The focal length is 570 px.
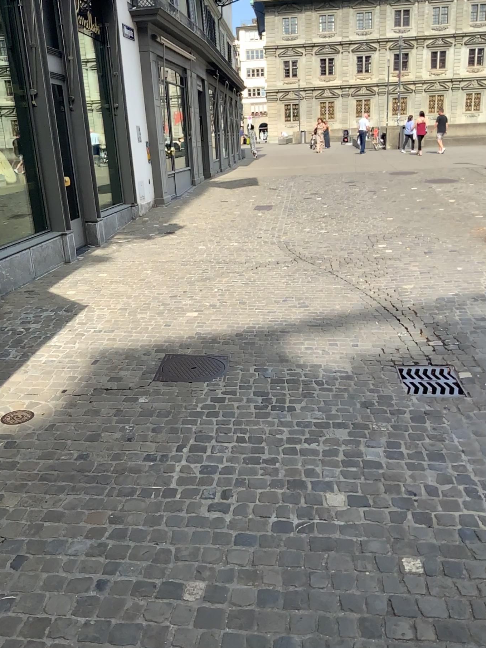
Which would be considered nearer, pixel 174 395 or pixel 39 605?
pixel 39 605

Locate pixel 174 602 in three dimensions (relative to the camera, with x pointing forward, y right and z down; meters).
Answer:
(2.06, -0.25, 1.00)

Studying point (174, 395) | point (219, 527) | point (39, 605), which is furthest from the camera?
point (174, 395)

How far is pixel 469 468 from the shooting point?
2.85m

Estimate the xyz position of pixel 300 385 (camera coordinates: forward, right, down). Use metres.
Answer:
(3.90, 0.39, 0.42)

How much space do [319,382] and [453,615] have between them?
2.05m

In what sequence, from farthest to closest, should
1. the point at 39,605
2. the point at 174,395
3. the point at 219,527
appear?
the point at 174,395
the point at 219,527
the point at 39,605

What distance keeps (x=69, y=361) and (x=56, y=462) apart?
1432 mm

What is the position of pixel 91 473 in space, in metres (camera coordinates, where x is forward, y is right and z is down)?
(2.87, -0.77, 0.76)

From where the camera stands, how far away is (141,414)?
3.49m

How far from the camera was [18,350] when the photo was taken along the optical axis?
452 centimetres

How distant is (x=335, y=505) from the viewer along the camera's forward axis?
103 inches

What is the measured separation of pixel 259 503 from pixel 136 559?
631mm

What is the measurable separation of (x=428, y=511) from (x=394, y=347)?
7.11 ft

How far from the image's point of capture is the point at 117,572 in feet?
7.26

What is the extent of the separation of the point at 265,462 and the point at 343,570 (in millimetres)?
842

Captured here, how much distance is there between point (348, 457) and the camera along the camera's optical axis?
3.01 meters

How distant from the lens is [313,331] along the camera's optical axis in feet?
16.2

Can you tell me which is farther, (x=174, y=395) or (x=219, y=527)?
(x=174, y=395)

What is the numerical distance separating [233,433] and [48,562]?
128 centimetres

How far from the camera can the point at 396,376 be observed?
401 centimetres

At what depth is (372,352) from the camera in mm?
4469

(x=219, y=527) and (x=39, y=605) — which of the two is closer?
(x=39, y=605)
